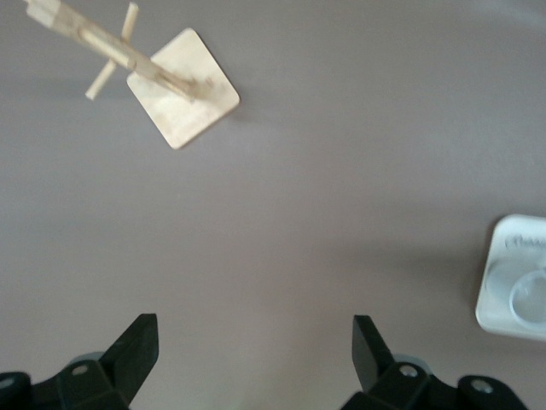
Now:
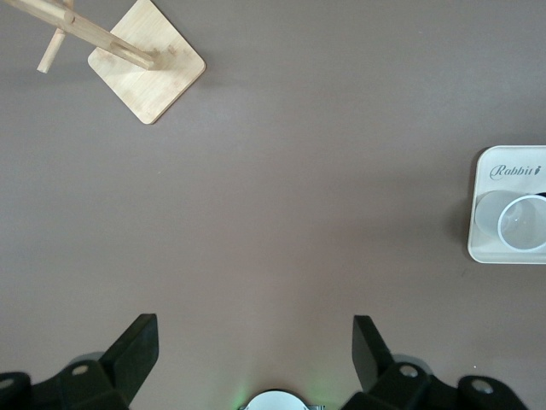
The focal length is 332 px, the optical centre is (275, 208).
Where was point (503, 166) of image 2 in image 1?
[520, 236]
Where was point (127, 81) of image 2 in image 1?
[161, 105]
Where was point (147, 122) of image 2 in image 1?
[175, 147]
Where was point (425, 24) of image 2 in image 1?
[457, 90]
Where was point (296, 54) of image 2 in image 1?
[329, 101]
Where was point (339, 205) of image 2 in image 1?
[353, 252]
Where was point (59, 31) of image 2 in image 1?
[111, 62]
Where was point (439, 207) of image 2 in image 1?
[451, 267]
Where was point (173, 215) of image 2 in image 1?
[186, 240]
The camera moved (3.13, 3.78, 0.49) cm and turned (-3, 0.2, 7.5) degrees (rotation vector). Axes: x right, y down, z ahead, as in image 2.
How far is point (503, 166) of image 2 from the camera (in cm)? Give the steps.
Same point in image 1: (520, 236)
Lens distortion: small
With the camera's turn undone = (520, 236) rotated by (3, -0.2, -7.5) degrees = (519, 187)
Parallax in y = 187 - 166 = 21 px
Pixels from centre = 187 - 208 = -21 px
Depth = (focal length * move down - pixels from centre * move ahead) / parallax = (332 * 3.78 - (-21) * 0.49) / 21 = (1254.96 - (-10.29)) / 21 = 1265.25 / 21 = 60.2 cm
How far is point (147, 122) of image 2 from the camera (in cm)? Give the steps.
Same point in image 1: (175, 147)
Lens distortion: small
With the camera's turn undone = (175, 147) rotated by (3, -0.2, -7.5) degrees = (164, 143)
Parallax in y = 143 - 122 = 21 px
Pixels from centre = 143 - 208 = -65 px
Depth = (focal length * move down - pixels from centre * move ahead) / parallax = (332 * 3.78 - (-65) * 0.49) / 21 = (1254.96 - (-31.85)) / 21 = 1286.81 / 21 = 61.3 cm
